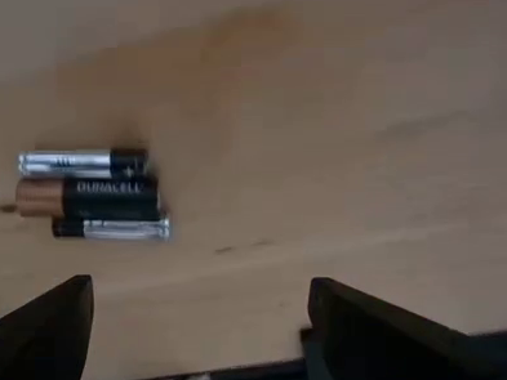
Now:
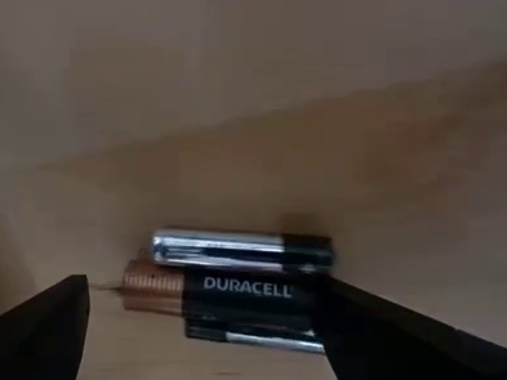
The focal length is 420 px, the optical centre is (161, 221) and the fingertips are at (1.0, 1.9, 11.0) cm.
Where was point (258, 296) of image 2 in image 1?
[118, 194]
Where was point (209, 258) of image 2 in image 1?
[62, 171]
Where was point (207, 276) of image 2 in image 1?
[79, 181]
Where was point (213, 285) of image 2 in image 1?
[84, 187]
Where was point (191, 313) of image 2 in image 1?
[72, 210]
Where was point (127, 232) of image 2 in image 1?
[2, 156]
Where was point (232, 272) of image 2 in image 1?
[87, 178]
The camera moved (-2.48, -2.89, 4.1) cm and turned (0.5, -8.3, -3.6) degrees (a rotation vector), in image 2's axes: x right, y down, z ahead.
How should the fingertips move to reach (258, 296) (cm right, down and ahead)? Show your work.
In image 1: (118, 194)
Lens distortion: small
With the camera's turn undone = (118, 194) rotated by (-0.5, 8.3, 3.6) degrees = (181, 197)
Disparity in y = 197 - 296 = -99 px
Pixels from centre = 197 - 221 = -24 px
Depth = (focal length × move down - pixels from centre × move ahead) / disparity = (420 × (-2.89) - (-24) × 4.1) / (-99) = (-1213.8 - (-98.4)) / (-99) = -1115.4 / (-99) = 11.3 cm
Right of the camera = (x - centre x) × depth / focal length = (258 - 161) × 11.3 / 420 = 2.6 cm
Down from the camera = (y - centre y) × depth / focal length = (296 - 221) × 11.3 / 420 = 2.0 cm
From the fingertips = (right, down, depth) - fingertips = (2.6, 2.0, 11.3) - (1.0, 1.9, 11.0) = (1.6, 0.1, 0.3) cm
Would the fingertips close on that exact spot? yes
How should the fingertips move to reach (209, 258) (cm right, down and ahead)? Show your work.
In image 1: (62, 171)
Lens distortion: small
With the camera's turn undone = (62, 171) rotated by (-0.5, 8.3, 3.6) degrees = (128, 172)
Disparity in y = 172 - 258 = -86 px
Pixels from centre = 172 - 221 = -49 px
Depth = (focal length × move down - pixels from centre × move ahead) / disparity = (420 × (-2.89) - (-49) × 4.1) / (-86) = (-1213.8 - (-200.9)) / (-86) = -1012.9 / (-86) = 11.8 cm
Right of the camera = (x - centre x) × depth / focal length = (209 - 161) × 11.8 / 420 = 1.3 cm
Down from the camera = (y - centre y) × depth / focal length = (258 - 221) × 11.8 / 420 = 1.0 cm
From the fingertips = (right, down, depth) - fingertips = (1.3, 1.0, 11.8) - (1.0, 1.9, 11.0) = (0.3, -0.9, 0.8) cm
Would the fingertips close on that exact spot? maybe
